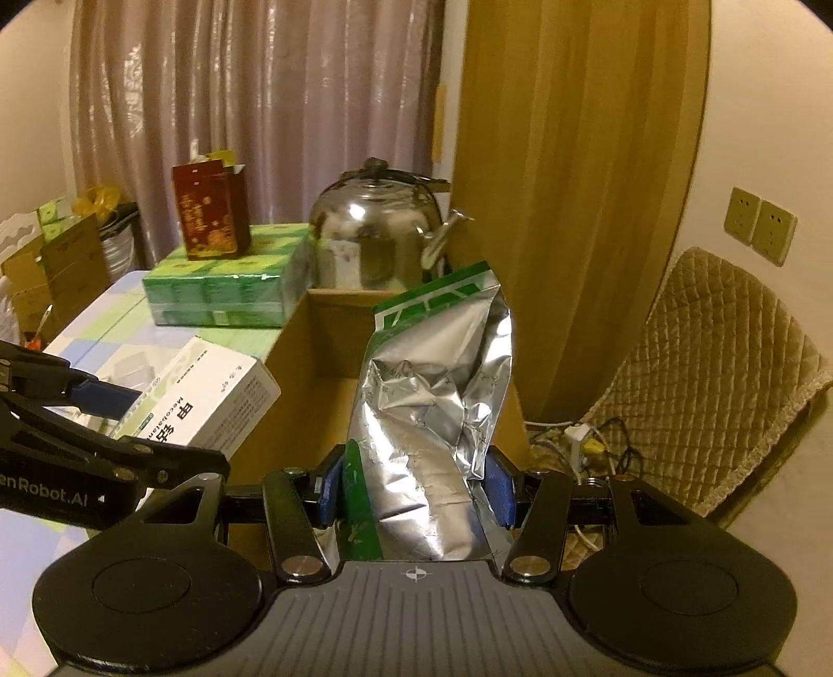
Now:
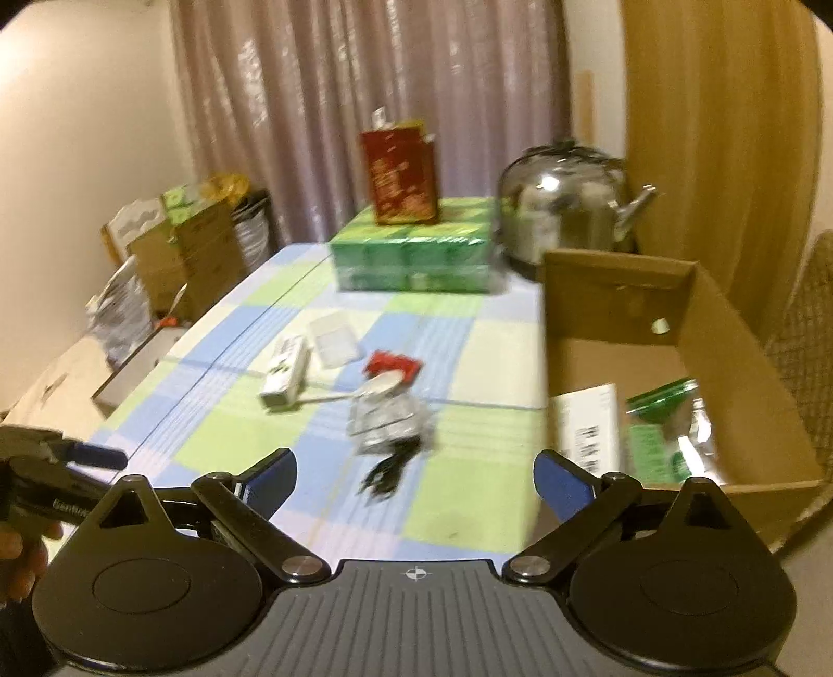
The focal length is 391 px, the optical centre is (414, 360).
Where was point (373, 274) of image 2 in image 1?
[180, 310]
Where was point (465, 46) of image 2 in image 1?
[337, 58]
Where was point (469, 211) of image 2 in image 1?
[279, 241]
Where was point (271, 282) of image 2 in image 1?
[104, 314]
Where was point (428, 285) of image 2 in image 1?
[229, 321]
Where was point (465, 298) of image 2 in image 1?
[262, 333]
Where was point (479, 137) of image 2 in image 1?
[340, 152]
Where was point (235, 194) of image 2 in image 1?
[105, 208]
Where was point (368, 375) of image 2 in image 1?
hidden
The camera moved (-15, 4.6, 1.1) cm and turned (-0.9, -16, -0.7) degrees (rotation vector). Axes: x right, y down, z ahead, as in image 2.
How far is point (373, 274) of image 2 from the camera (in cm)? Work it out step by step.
In image 1: (180, 310)
Lens distortion: too large to triangulate
Depth: about 63.9 cm
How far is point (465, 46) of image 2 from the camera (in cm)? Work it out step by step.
In image 1: (337, 58)
Lens distortion: too large to triangulate
Depth: about 112.9 cm
